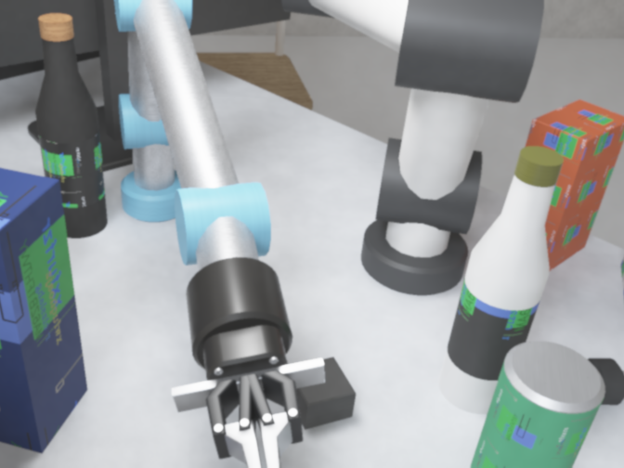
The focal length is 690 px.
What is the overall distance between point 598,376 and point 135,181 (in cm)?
53.6

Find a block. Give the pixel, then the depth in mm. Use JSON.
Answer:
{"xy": [327, 397], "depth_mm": 553}

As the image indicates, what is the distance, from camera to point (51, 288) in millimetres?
485

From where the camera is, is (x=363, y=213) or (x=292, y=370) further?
(x=363, y=213)

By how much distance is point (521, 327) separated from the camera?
54.2cm

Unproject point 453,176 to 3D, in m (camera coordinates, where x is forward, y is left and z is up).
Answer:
(0.640, -0.130, 0.052)

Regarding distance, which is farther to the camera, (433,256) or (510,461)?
(433,256)

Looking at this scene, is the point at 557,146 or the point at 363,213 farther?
the point at 363,213

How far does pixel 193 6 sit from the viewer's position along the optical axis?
93.9 cm

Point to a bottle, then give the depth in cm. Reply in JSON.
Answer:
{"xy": [501, 285], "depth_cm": 51.9}

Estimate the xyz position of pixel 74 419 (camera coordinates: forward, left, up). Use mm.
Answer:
(551, 189, -148)

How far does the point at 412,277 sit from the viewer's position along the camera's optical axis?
2.312 ft

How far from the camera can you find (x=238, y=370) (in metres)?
0.425

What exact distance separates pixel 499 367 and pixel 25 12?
2.133 ft

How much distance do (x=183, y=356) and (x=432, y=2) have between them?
362 millimetres

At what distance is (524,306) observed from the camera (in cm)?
52.9

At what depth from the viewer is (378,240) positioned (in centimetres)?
73.7

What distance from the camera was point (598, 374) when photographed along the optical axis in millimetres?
468

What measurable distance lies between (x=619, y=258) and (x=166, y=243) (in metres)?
0.520
